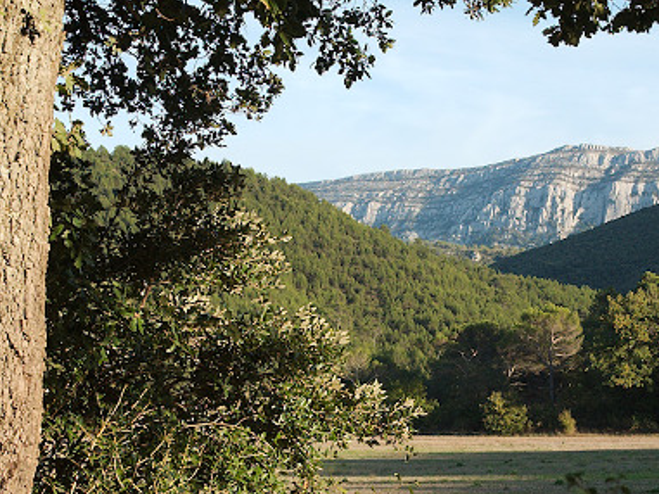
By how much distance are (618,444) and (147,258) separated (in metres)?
43.3

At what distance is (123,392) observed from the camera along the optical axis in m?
6.77

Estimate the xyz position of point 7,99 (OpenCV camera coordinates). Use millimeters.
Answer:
(-1091, -503, 3733)

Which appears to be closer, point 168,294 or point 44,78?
point 44,78

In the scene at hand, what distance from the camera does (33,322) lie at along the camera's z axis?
12.2 feet

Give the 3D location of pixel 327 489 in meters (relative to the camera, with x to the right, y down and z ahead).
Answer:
(-0.01, 1.69, 7.50)

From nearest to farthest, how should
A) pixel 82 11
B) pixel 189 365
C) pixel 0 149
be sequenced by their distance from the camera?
pixel 0 149 → pixel 82 11 → pixel 189 365

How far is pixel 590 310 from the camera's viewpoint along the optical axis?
213 ft

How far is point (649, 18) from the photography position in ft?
18.2

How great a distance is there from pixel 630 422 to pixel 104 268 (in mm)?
52243

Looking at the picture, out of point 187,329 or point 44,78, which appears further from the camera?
point 187,329

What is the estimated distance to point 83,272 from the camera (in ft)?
23.4

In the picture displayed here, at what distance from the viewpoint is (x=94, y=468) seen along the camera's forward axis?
657cm

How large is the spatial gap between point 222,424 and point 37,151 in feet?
11.7

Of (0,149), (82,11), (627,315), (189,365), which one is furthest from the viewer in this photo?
(627,315)

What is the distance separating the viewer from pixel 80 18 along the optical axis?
6375mm

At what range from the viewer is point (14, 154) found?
3.74 meters

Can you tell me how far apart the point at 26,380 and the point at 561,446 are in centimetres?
4710

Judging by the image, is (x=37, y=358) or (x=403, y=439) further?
(x=403, y=439)

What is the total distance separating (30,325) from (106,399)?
3.59 metres

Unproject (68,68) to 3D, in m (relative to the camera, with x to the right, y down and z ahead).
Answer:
(-1.40, -0.96, 5.88)

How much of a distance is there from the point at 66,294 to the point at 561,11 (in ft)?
11.2

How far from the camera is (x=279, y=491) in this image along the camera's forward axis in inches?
274
